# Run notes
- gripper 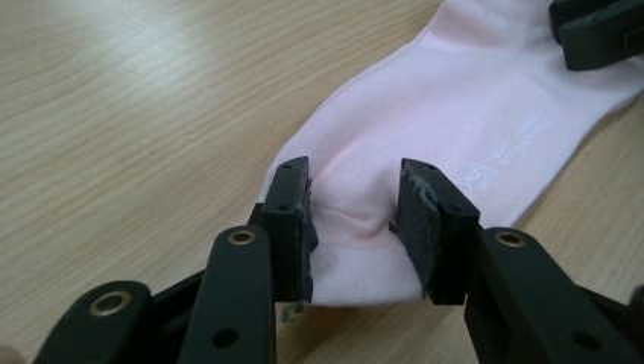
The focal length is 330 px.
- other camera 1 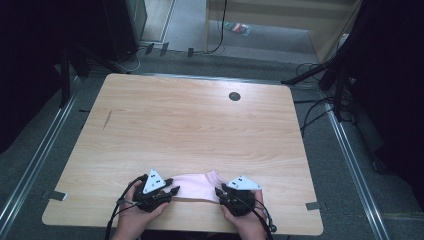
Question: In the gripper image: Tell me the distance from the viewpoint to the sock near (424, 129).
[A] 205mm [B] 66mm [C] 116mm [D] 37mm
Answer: C

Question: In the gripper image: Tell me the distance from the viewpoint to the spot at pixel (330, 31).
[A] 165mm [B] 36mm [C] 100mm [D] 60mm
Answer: A

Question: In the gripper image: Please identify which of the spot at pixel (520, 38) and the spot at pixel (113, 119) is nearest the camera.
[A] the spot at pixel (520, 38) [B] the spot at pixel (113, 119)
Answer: B

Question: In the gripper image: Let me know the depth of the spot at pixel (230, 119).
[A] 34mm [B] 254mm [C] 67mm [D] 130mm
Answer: D

